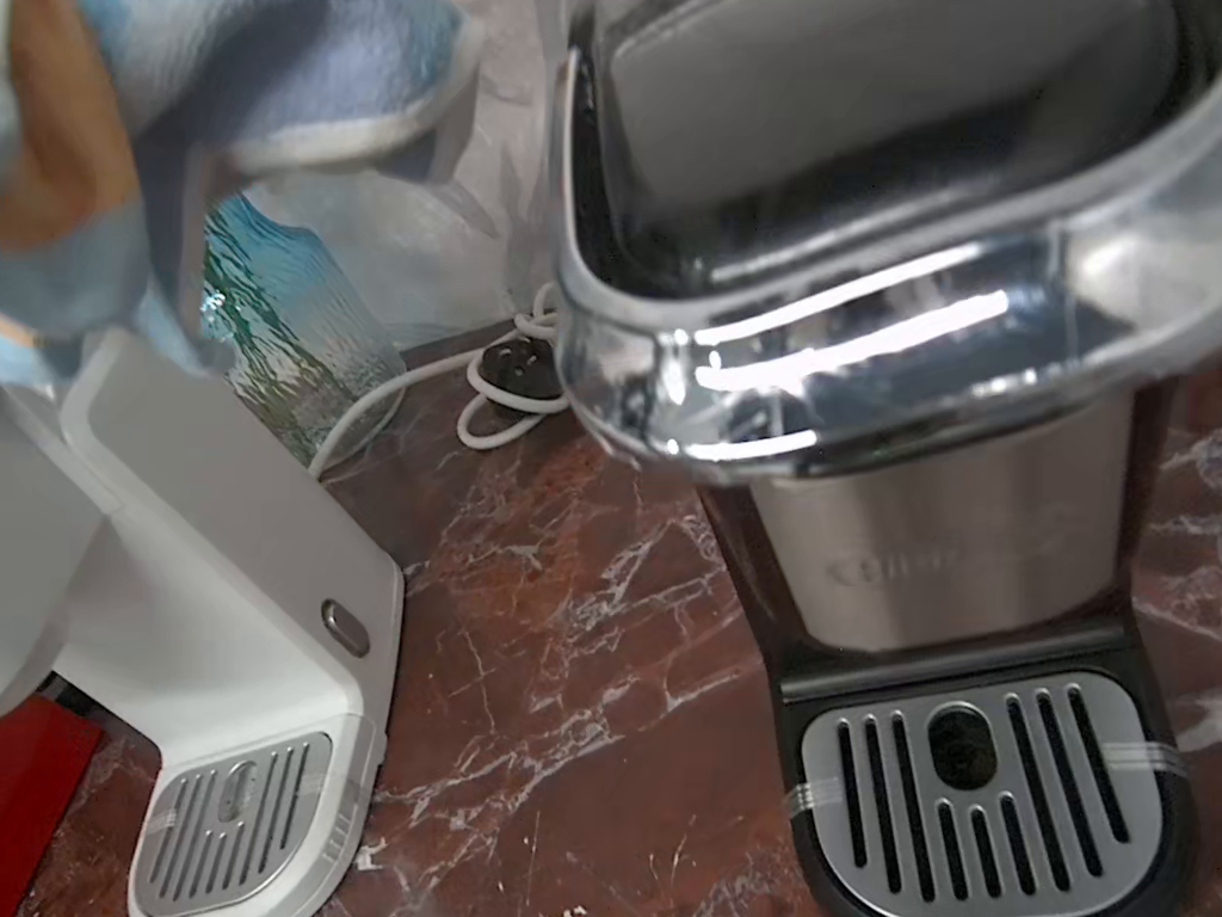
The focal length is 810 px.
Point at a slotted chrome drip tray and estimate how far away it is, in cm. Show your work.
Pixel: (981, 800)
Opposite edges: (814, 832), (1155, 783)
Span in the image = sqrt((1155 - 814)^2 + (832 - 783)^2) = 345 px
True span: about 10.0 cm
Distance = focal length * true span / span in the image = 810 * 10.0 / 345 = 23.5 cm
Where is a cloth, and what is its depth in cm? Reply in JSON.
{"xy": [146, 54], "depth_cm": 13.4}
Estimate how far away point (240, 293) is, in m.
0.516
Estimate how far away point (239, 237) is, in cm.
51.3
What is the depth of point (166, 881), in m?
0.370
